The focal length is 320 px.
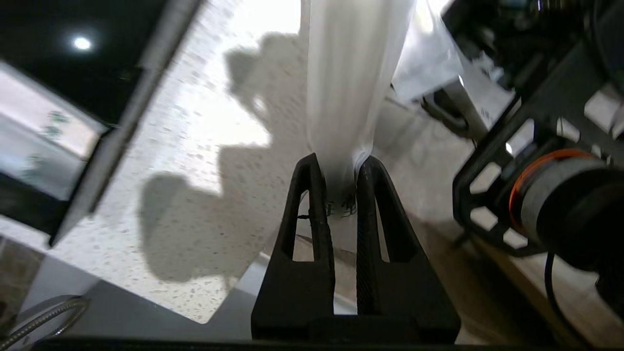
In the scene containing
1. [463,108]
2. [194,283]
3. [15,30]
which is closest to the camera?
[15,30]

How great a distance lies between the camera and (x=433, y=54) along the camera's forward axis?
194mm

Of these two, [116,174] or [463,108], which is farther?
[463,108]

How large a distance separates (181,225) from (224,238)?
0.112 feet

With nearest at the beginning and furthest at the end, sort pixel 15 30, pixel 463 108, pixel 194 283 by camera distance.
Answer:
pixel 15 30 → pixel 194 283 → pixel 463 108

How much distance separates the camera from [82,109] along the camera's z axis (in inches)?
8.01

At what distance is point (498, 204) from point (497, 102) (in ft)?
2.191

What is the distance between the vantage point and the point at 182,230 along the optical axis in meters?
0.242

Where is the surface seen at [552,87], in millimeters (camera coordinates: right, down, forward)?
(206, -78, 276)

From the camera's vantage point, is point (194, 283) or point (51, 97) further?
point (194, 283)

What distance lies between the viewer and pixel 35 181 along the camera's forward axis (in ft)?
0.731

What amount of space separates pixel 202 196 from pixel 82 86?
0.333 ft

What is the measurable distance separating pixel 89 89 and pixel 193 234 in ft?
0.392

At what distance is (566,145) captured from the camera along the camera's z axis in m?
0.288

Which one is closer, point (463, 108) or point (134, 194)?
point (134, 194)

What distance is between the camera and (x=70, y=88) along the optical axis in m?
0.199

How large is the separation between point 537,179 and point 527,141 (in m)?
0.042

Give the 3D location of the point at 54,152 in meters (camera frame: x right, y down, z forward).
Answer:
(-0.178, -0.017, 0.217)

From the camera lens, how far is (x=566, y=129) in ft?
0.958

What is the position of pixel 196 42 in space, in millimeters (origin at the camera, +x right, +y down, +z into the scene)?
(-72, -83, 196)

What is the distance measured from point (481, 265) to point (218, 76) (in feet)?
4.494

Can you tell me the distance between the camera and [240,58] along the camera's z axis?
0.198 m

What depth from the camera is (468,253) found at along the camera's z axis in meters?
1.336
